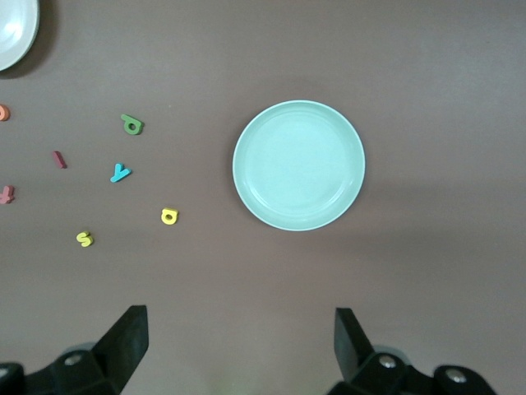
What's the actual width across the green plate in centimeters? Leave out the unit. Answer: 19.8
